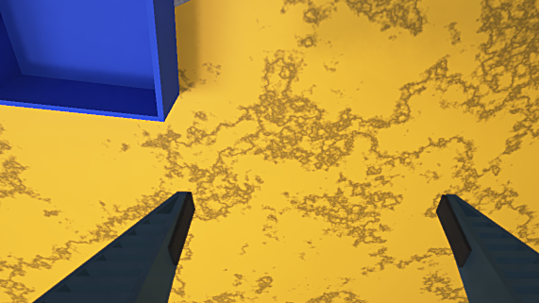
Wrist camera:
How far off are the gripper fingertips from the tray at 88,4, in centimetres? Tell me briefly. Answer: Straight-line range from the fingertips to the tray at 88,4: 16.1 centimeters.
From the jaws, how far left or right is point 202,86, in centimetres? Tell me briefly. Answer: For the fingers to line up with point 202,86, the hand should shift 6.9 centimeters left.
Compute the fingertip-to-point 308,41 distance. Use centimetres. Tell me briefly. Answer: Measured at the fingertips, my distance to point 308,41 is 10.2 centimeters.
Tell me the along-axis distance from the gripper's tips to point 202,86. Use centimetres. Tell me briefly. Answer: The gripper's remaining advance to be level with point 202,86 is 9.6 centimeters.
